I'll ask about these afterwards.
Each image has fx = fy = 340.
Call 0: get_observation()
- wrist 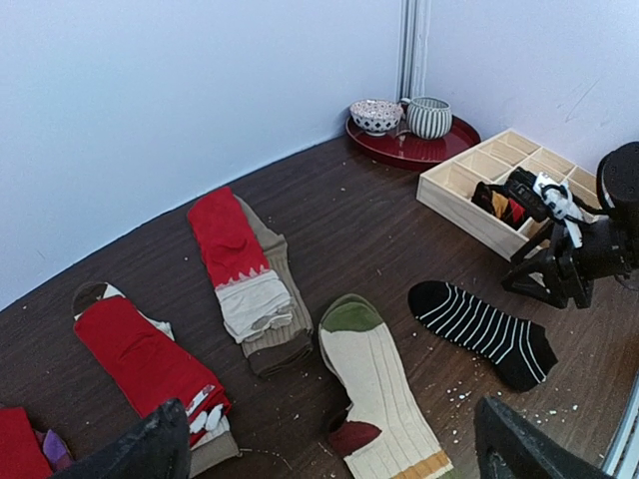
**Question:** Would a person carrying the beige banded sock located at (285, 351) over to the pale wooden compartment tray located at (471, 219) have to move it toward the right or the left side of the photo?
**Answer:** right

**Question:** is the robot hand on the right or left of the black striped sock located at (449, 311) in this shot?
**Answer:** left

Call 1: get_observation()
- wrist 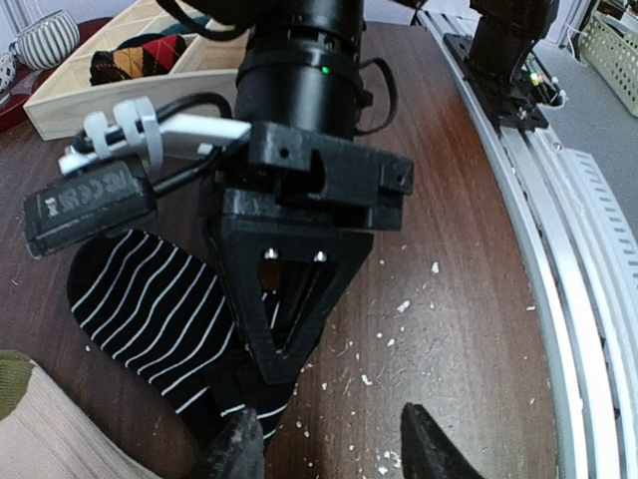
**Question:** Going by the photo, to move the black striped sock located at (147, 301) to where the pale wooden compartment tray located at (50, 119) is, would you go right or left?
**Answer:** left

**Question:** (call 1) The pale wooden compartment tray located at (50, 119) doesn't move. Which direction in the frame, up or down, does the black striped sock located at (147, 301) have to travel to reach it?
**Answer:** up

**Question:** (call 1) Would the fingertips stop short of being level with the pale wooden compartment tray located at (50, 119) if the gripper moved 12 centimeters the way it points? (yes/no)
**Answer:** yes

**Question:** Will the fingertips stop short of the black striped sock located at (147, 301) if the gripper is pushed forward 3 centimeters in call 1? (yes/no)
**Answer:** yes

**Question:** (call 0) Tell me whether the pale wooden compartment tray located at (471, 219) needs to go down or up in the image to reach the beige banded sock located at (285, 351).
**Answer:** down

